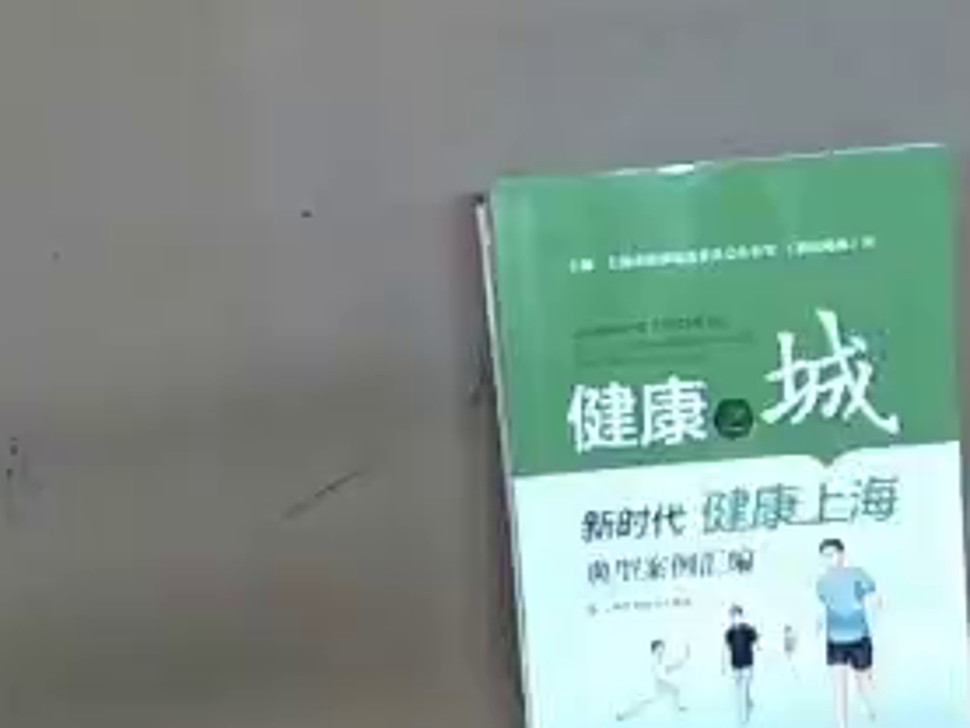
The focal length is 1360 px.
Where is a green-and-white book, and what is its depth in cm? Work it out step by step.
Location: (733, 474)
Endpoints: (505, 485), (962, 455)
Apparent span = √((962 − 505)² + (485 − 455)²) = 458 px
Physical span ≈ 17.6 cm
Distance from the camera = focal length × physical span ÷ apparent span = 1360 × 17.6 ÷ 458 = 52.3 cm
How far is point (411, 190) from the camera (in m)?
0.549
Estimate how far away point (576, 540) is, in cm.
52.1
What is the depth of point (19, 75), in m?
0.545
